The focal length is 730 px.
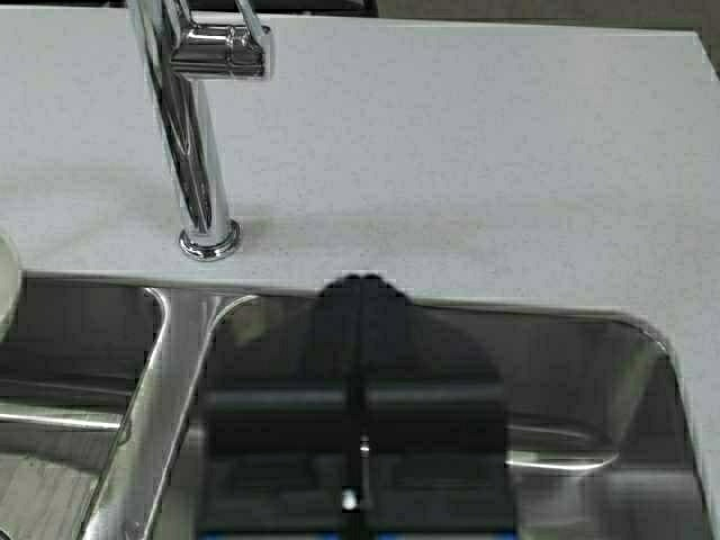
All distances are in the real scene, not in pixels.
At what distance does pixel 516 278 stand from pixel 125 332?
339 mm

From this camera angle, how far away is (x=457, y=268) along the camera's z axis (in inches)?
23.44

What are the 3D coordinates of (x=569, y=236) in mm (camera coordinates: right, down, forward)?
(153, -14, 623)

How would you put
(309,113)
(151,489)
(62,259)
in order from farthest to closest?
(309,113) → (62,259) → (151,489)

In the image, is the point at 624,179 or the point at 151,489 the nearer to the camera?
the point at 151,489

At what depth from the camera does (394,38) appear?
2.831 ft

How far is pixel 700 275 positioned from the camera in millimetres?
590

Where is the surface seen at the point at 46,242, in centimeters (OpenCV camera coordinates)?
(-29.4, -0.9, 61.4)

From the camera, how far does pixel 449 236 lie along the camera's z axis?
0.62 m

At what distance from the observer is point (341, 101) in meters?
0.77

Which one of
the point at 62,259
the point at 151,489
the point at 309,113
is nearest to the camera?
the point at 151,489

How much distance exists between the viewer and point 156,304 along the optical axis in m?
0.59

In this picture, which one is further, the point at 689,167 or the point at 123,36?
the point at 123,36

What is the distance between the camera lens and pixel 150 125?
2.421 ft

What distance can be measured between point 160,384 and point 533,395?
1.005 ft

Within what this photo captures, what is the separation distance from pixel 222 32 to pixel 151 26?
4.5cm

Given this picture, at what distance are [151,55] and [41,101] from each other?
359 mm

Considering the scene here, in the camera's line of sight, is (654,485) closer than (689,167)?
Yes

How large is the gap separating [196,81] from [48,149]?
288 mm

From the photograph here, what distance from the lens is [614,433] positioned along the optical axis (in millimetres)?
614

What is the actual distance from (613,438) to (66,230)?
0.51m

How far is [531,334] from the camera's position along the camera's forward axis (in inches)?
22.72

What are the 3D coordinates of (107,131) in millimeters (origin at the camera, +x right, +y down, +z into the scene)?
(-287, -124, 730)
